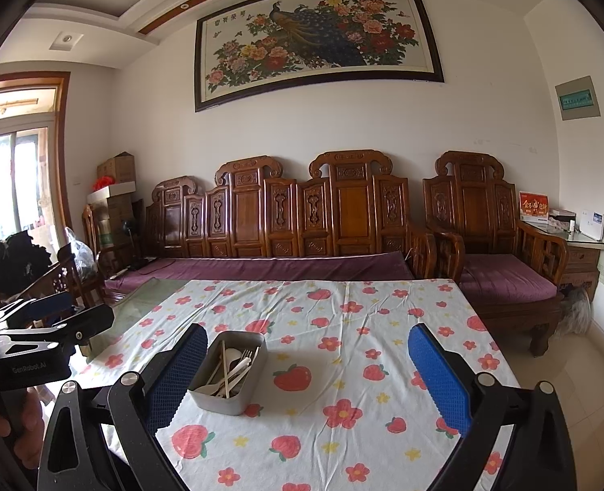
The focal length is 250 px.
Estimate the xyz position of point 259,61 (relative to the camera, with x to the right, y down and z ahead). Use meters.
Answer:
(-0.306, -1.307, 1.390)

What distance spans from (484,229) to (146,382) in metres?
1.676

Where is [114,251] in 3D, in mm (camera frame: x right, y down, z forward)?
(-1471, 23, 1543)

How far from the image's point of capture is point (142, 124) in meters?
1.747

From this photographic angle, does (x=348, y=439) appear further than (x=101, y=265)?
No

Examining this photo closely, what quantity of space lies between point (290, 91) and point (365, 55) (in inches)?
22.28

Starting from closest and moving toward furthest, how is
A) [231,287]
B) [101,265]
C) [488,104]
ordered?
[231,287] → [488,104] → [101,265]

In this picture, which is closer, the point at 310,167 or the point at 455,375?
the point at 455,375

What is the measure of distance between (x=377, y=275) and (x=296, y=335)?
0.650 m

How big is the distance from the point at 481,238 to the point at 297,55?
1683 millimetres

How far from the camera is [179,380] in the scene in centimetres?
8.0

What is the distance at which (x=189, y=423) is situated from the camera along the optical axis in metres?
0.338

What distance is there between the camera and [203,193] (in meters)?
1.736

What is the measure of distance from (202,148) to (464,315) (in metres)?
1.889

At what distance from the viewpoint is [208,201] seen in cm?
172.2

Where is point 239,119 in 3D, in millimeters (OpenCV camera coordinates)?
(-439, -888, 1560)

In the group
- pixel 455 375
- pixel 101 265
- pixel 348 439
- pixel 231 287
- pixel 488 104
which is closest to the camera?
pixel 455 375

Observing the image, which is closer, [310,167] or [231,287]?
[231,287]

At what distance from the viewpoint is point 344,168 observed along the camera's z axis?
1.460m

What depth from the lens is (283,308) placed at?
0.745 m

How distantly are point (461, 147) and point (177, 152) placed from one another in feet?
6.788

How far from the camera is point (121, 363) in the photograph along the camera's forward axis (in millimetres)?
488

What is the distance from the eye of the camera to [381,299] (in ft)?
2.408
